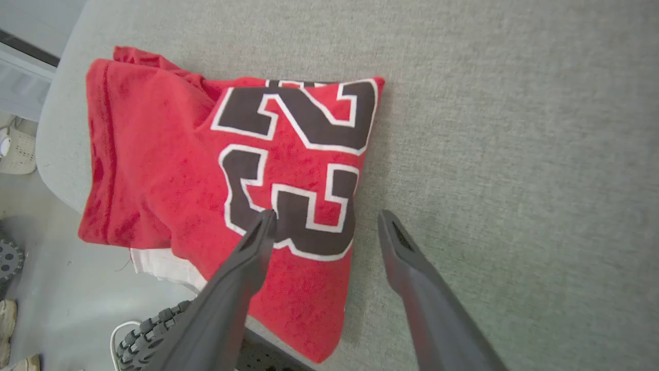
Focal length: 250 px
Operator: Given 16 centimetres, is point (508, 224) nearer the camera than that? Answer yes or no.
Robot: Yes.
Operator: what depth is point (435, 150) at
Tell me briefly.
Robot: Estimated at 12.2 centimetres.
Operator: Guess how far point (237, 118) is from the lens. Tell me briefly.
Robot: Depth: 13.7 centimetres.
